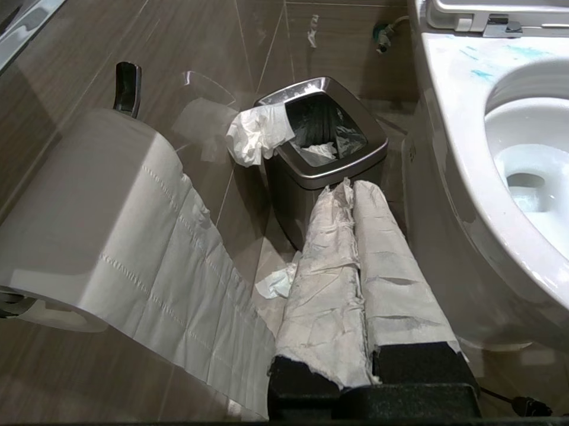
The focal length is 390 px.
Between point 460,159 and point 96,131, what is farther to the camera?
point 460,159

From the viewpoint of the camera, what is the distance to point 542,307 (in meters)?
0.358

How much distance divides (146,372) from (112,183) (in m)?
0.287

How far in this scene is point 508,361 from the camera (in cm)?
67.4

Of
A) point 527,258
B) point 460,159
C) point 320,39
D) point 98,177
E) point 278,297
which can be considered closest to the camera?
point 98,177

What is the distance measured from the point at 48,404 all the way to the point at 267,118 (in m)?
0.485

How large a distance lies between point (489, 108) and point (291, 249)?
50.5cm

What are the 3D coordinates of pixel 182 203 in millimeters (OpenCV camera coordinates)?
(-63, -5, 245)

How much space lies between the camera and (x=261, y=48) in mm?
761

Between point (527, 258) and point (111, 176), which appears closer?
point (111, 176)

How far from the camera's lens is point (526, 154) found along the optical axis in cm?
59.5

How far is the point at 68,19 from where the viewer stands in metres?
0.269

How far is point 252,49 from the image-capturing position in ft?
2.292

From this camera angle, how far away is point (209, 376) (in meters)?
0.295

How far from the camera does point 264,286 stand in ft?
2.720

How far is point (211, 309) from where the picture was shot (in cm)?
29.7

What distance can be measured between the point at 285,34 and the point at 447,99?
0.605 meters

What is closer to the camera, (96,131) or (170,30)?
(96,131)

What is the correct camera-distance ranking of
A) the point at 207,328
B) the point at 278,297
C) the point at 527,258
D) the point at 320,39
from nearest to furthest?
the point at 207,328 → the point at 527,258 → the point at 278,297 → the point at 320,39

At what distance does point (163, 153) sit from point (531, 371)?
0.756 meters

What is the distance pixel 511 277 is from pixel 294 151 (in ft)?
1.251

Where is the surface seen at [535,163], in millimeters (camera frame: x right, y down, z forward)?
(415, -82, 602)

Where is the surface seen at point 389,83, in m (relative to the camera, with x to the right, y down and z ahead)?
(0.299, -0.368, 1.079)
